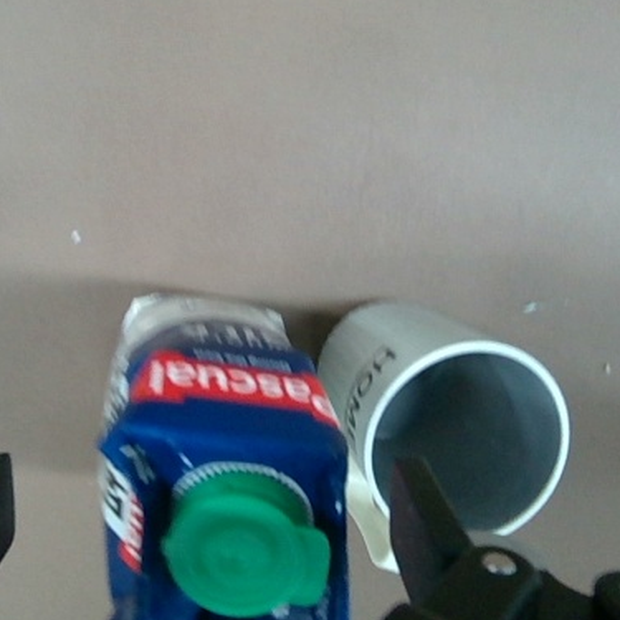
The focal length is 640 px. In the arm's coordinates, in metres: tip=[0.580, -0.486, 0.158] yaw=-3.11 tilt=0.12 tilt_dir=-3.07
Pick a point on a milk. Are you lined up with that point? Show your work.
Milk: pixel (219, 419)
Going straight down, the gripper lands at: (201, 494)
Gap right in the image ≈ 0.006 m
Gap up in the image ≈ 0.017 m
Image right, in the arm's axes = (cos(yaw), sin(yaw)) = (cos(-3.11), sin(-3.11)) = (-1.000, -0.032)
Image up, in the arm's axes = (-sin(yaw), cos(yaw)) = (0.032, -1.000)
Move = gap right · image right + gap up · image up = 0.006 · (-1.000, -0.032) + 0.017 · (0.032, -1.000) = (-0.005, -0.017) m
New position = tip + move = (0.580, -0.486) + (-0.005, -0.017) = (0.575, -0.503) m
Length of the move = √((-0.005)² + (-0.017)²) = 0.018 m
Lined up (within 0.02 m)? 0.018 < 0.02, so yes
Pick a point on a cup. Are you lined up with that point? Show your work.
Cup: pixel (470, 419)
Going straight down, the gripper lands at: (201, 494)
Gap right in the image ≈ 0.126 m
Gap up in the image ≈ -0.026 m (measured parallel to the ground, though from here the point appears above the landing spot)
Image right, in the arm's axes = (cos(yaw), sin(yaw)) = (cos(-3.11), sin(-3.11)) = (-1.000, -0.032)
Image up, in the arm's axes = (-sin(yaw), cos(yaw)) = (0.032, -1.000)
Move = gap right · image right + gap up · image up = 0.126 · (-1.000, -0.032) + (-0.026) · (0.032, -1.000) = (-0.127, 0.022) m
New position = tip + move = (0.580, -0.486) + (-0.127, 0.022) = (0.453, -0.464) m
Length of the move = √((-0.127)² + 0.022²) = 0.129 m
Lined up (within 0.02 m)? 0.129 ≥ 0.02, so no
